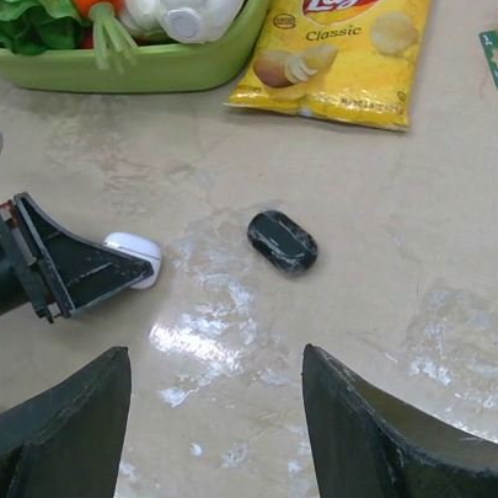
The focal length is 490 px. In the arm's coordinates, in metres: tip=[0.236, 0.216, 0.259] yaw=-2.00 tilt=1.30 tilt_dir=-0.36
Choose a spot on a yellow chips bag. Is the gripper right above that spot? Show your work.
Yellow chips bag: pixel (338, 52)
Going straight down, the gripper lands at: (295, 448)
Error right in the picture: about 0.068 m
Error up in the picture: about 0.344 m
Picture right, in the arm's axes = (cos(yaw), sin(yaw)) = (cos(-2.00), sin(-2.00)) = (-0.416, -0.909)
Picture up, in the arm's axes = (-sin(yaw), cos(yaw)) = (0.909, -0.416)
Move = error right * picture right + error up * picture up = 0.068 * (-0.416, -0.909) + 0.344 * (0.909, -0.416) = (0.284, -0.205) m
New position = tip + move = (0.236, 0.216) + (0.284, -0.205) = (0.520, 0.011) m
Distance to move = sqrt(0.284^2 + (-0.205)^2) = 0.350 m
Lined up (within 0.02 m)? 0.350 >= 0.02, so no
